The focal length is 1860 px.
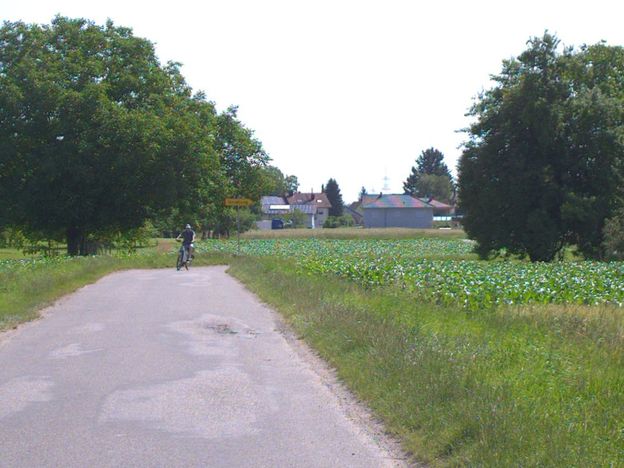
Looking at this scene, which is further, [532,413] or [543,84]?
[543,84]

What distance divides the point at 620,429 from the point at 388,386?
4.34 m

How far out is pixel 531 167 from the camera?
78.7 m

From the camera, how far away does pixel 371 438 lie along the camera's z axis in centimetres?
1249

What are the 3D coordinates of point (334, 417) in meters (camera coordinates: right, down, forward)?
(0.17, 1.35, 13.78)

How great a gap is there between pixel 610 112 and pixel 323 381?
6430 cm

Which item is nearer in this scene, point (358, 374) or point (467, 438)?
point (467, 438)

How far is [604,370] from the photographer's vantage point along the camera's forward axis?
560 inches

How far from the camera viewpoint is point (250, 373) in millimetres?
17705

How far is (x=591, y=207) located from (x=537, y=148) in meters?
4.02

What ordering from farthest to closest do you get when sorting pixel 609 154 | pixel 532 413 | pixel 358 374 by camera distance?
pixel 609 154, pixel 358 374, pixel 532 413

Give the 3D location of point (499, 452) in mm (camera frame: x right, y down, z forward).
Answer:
(1004, 1164, 10012)

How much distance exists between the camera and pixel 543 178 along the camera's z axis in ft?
256

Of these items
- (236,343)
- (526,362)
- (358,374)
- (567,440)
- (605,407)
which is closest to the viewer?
(567,440)

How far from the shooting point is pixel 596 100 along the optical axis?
263 ft

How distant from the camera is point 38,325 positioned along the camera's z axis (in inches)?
1040

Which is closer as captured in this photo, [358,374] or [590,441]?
[590,441]

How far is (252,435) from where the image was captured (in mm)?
12690

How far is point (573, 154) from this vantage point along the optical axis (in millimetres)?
79763

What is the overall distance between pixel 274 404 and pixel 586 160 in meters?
65.9

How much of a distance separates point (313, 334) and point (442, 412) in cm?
1069

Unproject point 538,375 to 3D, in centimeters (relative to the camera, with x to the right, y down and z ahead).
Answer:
(163, 101, 1343)

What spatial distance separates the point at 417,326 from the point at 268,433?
220 inches
